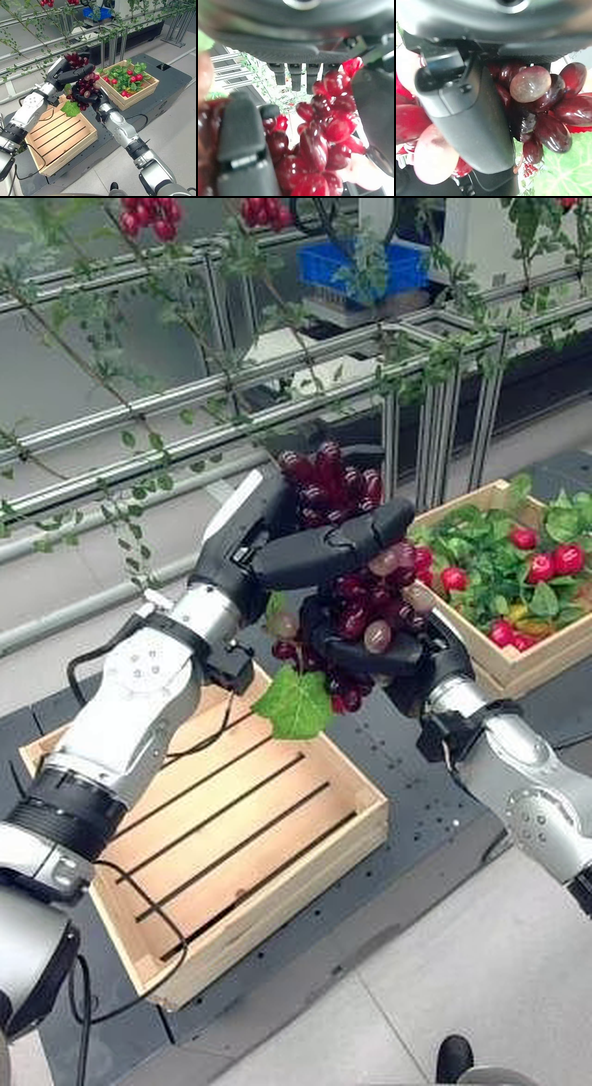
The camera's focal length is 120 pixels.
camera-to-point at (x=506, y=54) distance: 6.3 centimeters
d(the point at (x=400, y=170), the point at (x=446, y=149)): 8.6 centimeters
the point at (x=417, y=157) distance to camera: 7.0 centimeters
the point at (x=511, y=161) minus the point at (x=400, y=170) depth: -4.1 centimeters
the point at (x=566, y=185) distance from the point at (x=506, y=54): 9.8 centimeters
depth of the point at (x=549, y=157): 8.8 centimeters
